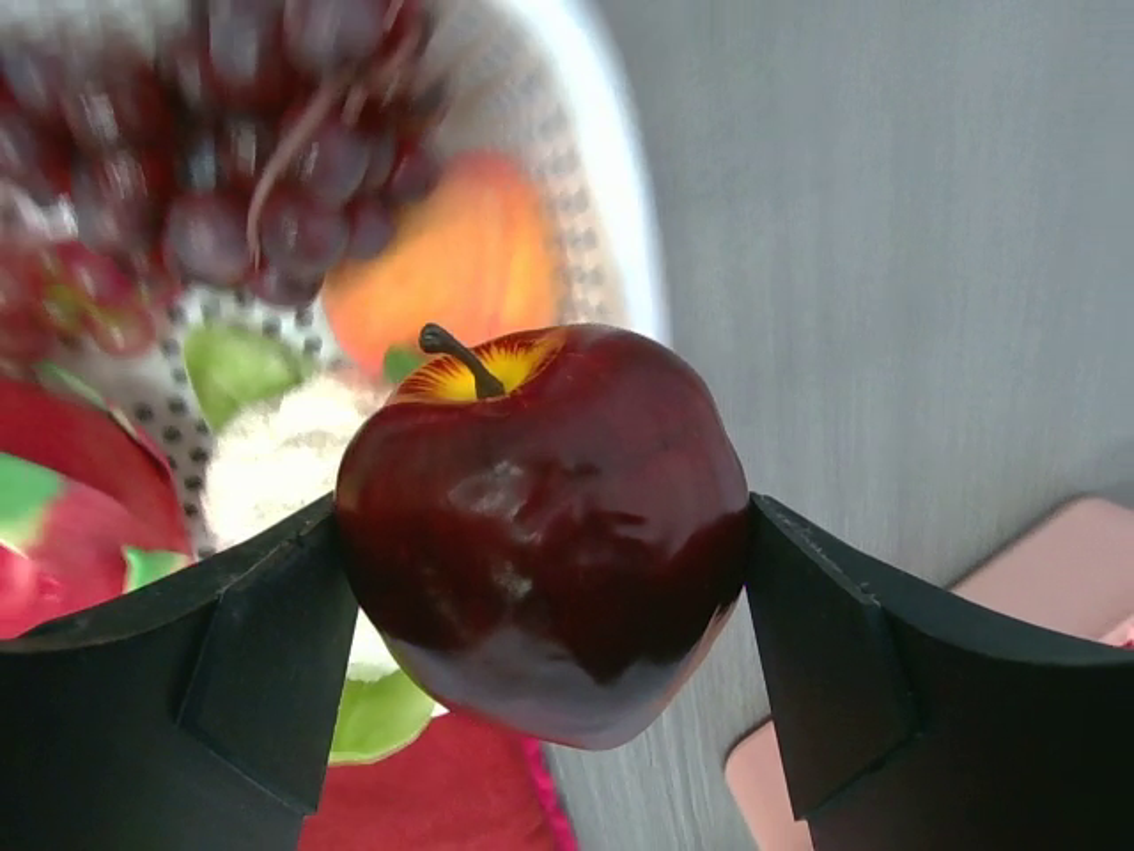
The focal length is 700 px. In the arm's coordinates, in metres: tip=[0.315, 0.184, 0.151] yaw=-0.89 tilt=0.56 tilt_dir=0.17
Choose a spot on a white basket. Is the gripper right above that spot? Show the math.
White basket: pixel (560, 114)
Spot straight below the gripper: (556, 508)
Offset right in the image: about 0.020 m
Offset up in the image: about 0.079 m
Image right, in the arm's axes = (cos(yaw), sin(yaw)) = (cos(-0.89), sin(-0.89)) = (0.629, -0.777)
Image up, in the arm's axes = (-sin(yaw), cos(yaw)) = (0.777, 0.629)
Move = offset right * image right + offset up * image up = 0.020 * (0.629, -0.777) + 0.079 * (0.777, 0.629) = (0.074, 0.034) m
New position = tip + move = (0.315, 0.184) + (0.074, 0.034) = (0.389, 0.218) m
Length of the move = sqrt(0.074^2 + 0.034^2) = 0.081 m
Lined up (within 0.02 m)? 0.081 >= 0.02, so no
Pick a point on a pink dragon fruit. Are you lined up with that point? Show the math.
Pink dragon fruit: pixel (93, 523)
Spot straight below the gripper: (556, 508)
Offset right in the image: about -0.112 m
Offset up in the image: about -0.026 m
Image right, in the arm's axes = (cos(yaw), sin(yaw)) = (cos(-0.89), sin(-0.89)) = (0.629, -0.777)
Image up, in the arm's axes = (-sin(yaw), cos(yaw)) = (0.777, 0.629)
Move = offset right * image right + offset up * image up = -0.112 * (0.629, -0.777) + (-0.026) * (0.777, 0.629) = (-0.091, 0.071) m
New position = tip + move = (0.315, 0.184) + (-0.091, 0.071) = (0.224, 0.255) m
Length of the move = sqrt((-0.091)^2 + 0.071^2) = 0.115 m
Lined up (within 0.02 m)? 0.115 >= 0.02, so no
